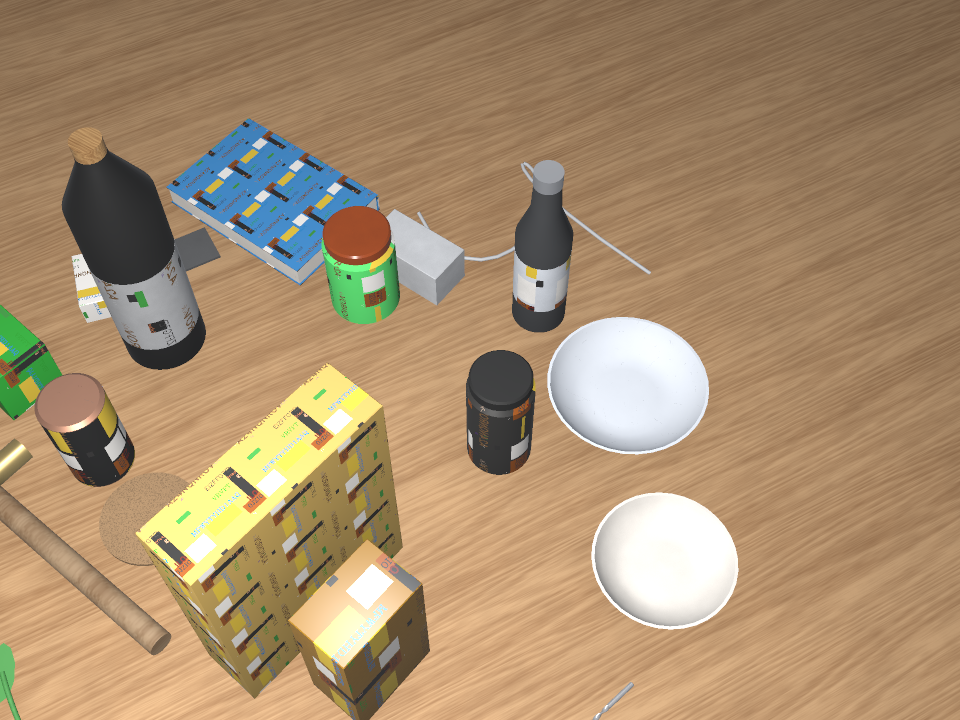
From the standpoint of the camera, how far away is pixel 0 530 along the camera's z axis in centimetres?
114.0

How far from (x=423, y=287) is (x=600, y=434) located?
10.37 inches

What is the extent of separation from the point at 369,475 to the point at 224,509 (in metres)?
0.147

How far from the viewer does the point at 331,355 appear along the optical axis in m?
1.254

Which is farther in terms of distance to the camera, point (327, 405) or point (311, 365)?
point (311, 365)

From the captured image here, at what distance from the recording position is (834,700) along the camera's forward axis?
1048 millimetres

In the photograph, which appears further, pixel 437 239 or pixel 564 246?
pixel 437 239

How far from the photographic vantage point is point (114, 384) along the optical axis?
4.048 ft

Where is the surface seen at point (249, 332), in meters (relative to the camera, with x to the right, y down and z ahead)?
(-0.258, -0.031, 1.271)

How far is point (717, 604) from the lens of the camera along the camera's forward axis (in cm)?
107.3

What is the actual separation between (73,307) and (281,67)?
437 millimetres

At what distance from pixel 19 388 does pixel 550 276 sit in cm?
56.6

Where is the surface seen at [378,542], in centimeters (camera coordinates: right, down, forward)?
(-9.5, 17.1, 106.7)

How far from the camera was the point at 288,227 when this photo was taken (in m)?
1.318

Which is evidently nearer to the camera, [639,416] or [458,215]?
[639,416]

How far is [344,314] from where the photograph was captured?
126.5cm

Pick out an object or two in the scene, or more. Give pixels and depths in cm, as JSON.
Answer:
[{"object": "bowl", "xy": [628, 385], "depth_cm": 122.9}, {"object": "jar", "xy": [361, 264], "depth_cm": 118.5}]

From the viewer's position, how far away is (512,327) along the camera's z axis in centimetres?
127.5
